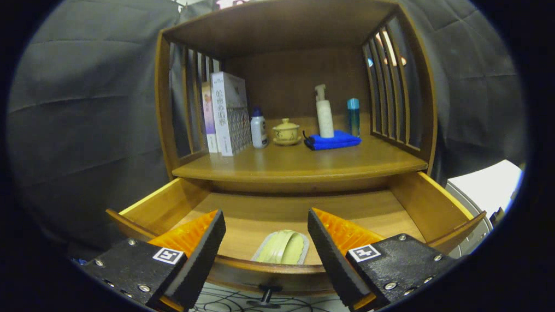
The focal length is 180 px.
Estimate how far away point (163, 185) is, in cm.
84.3
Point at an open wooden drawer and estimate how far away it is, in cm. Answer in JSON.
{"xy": [259, 217], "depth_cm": 32.8}
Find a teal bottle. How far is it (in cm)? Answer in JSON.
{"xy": [353, 115], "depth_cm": 47.8}
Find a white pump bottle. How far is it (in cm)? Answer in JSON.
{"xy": [324, 113], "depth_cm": 50.5}
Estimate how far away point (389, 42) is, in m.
0.309
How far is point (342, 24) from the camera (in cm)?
34.8
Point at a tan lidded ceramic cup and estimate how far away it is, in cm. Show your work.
Position in the image: (286, 132)
Endpoints: (272, 131), (301, 131)
Apparent span = 301 - 272 = 29 px
Real span ≈ 8.4 cm
Depth = focal length · real span / apparent span = 180 · 8.4 / 29 = 52.1 cm
